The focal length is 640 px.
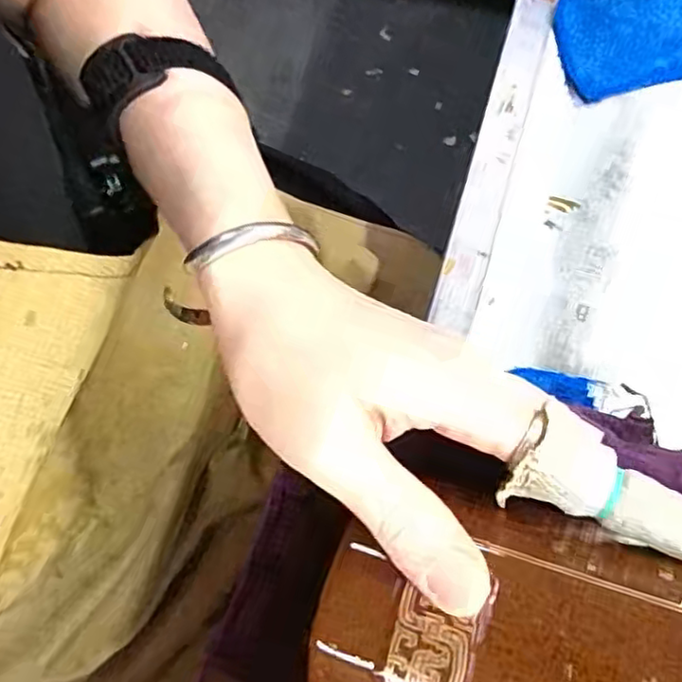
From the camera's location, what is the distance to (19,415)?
21.0 cm

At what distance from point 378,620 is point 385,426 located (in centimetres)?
6.4

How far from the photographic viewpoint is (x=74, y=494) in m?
0.297

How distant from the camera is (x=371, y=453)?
7.58 inches

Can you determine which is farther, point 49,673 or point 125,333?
point 49,673

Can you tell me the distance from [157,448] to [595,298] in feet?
0.782

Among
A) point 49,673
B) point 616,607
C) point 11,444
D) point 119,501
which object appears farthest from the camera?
point 49,673

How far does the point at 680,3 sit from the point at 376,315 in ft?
0.895

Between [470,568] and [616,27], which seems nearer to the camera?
[470,568]

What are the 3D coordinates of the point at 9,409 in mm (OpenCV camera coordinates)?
(-93, 18, 205)

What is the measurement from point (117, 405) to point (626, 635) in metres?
0.261

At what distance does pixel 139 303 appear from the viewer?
14.05 inches

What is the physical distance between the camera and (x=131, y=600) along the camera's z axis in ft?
1.357

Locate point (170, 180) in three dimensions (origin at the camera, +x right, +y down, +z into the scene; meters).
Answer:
(-0.065, -0.063, 0.258)

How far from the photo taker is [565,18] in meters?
0.333

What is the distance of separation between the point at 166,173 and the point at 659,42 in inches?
10.64

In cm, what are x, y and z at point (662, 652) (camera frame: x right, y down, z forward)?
(8.4, 8.1, 16.7)

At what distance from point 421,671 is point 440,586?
0.024 meters

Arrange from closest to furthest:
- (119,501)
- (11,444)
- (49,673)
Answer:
1. (11,444)
2. (119,501)
3. (49,673)

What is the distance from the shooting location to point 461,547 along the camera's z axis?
0.185 meters

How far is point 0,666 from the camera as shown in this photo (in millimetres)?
399

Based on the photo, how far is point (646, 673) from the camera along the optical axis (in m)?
0.166

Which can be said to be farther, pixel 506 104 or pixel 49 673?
pixel 49 673
